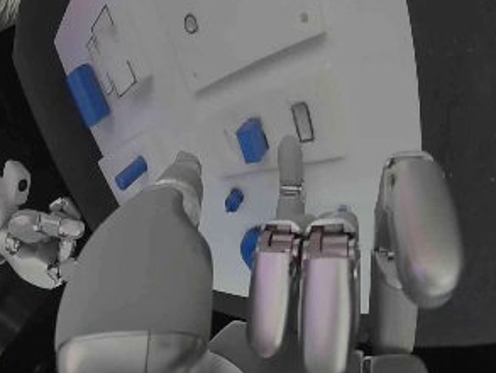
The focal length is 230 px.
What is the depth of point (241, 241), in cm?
25.9
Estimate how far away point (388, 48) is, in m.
0.11
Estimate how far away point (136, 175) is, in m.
0.24
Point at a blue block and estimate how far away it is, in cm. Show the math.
Location: (88, 97)
Edges: (76, 67), (99, 120)
Span in the image = sqrt((99 - 76)**2 + (120 - 67)**2) = 58 px
True span ~ 6.0 cm
Depth = focal length * true span / span in the image = 230 * 6.0 / 58 = 23.8 cm
